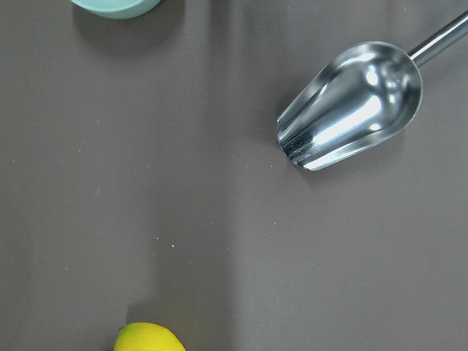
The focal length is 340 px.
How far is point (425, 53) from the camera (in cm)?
32.2
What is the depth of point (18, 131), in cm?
40.3
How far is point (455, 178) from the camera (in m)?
0.357
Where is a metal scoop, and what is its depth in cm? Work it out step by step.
Pixel: (364, 96)
Edges: (357, 45), (400, 130)
Size in pixels = √((400 - 357)² + (130 - 45)²) = 95 px
Physical size ≈ 9.5 cm
Depth = focal length × physical size / size in pixels = 340 × 9.5 / 95 = 34.0 cm
